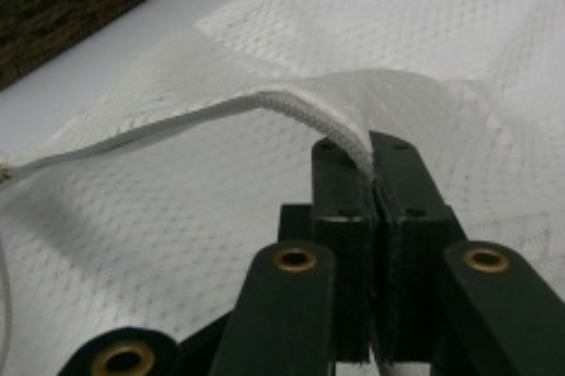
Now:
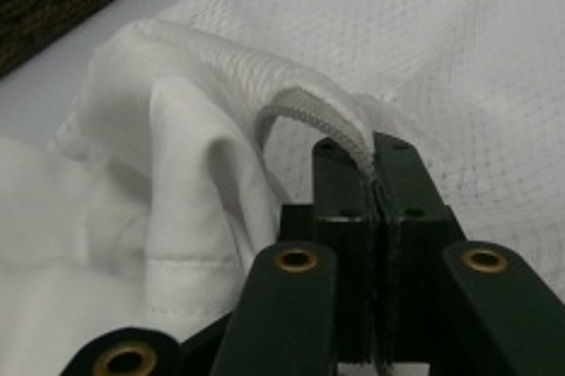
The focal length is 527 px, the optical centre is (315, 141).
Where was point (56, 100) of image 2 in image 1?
[117, 80]
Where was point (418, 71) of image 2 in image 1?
[480, 82]
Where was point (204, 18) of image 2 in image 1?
[264, 10]
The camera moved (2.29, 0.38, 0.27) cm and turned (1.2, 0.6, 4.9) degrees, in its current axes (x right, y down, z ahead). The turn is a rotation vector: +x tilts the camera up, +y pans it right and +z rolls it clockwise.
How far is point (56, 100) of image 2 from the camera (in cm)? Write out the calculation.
Match in image 1: (117, 80)
Lens distortion: small
Corrected for the turn = (117, 80) rotated by (-1.2, -0.6, -4.9) degrees = (107, 108)
Disparity in x = 107 - 56 = 51 px
Pixels from centre = 107 - 315 = -208 px
Depth = (focal length · move right - pixels from centre · move ahead) / disparity = (527 · 2.29 - (-208) · 0.27) / 51 = (1206.83 - (-56.16)) / 51 = 1262.99 / 51 = 24.8 cm
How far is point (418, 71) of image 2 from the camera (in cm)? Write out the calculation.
Match in image 1: (480, 82)
Lens distortion: small
Corrected for the turn = (480, 82) rotated by (-1.2, -0.6, -4.9) degrees = (468, 80)
Disparity in x = 468 - 418 = 50 px
Pixels from centre = 468 - 315 = 153 px
Depth = (focal length · move right - pixels from centre · move ahead) / disparity = (527 · 2.29 - 153 · 0.27) / 50 = (1206.83 - 41.31) / 50 = 1165.52 / 50 = 23.3 cm
